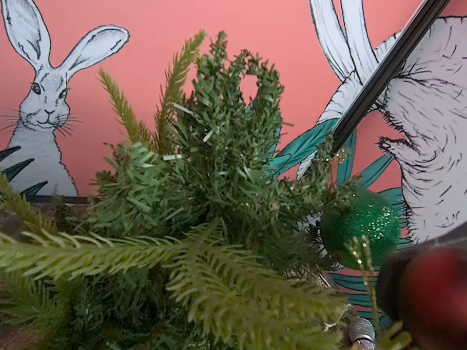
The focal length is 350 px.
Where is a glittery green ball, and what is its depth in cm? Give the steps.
Position in the image: (371, 219)
Opposite edges: (330, 254), (394, 211)
Apparent span = sqrt((394 - 330)^2 + (254 - 211)^2) = 77 px
Physical span: about 5.4 cm
Distance from the camera = focal length * physical span / apparent span = 350 * 5.4 / 77 = 24.5 cm
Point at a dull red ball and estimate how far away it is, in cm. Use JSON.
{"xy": [453, 283], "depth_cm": 8.0}
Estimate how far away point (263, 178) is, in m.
0.201
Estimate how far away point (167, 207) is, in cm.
18.4
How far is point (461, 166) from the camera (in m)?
0.713
